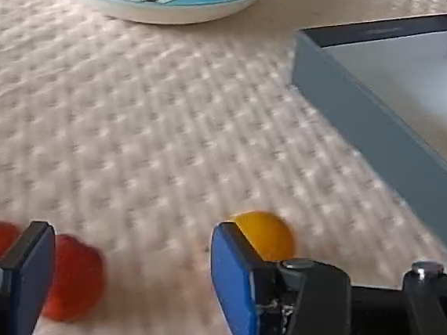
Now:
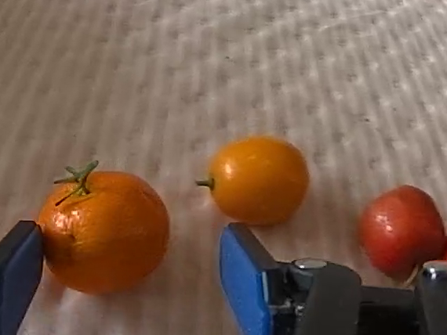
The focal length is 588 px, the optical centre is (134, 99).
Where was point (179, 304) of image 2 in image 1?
out of view
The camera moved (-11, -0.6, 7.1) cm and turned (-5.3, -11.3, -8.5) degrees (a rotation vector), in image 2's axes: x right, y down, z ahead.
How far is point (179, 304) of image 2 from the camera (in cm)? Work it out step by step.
Match in image 1: out of view, so can't triangulate
Estimated depth ≈ 17.1 cm
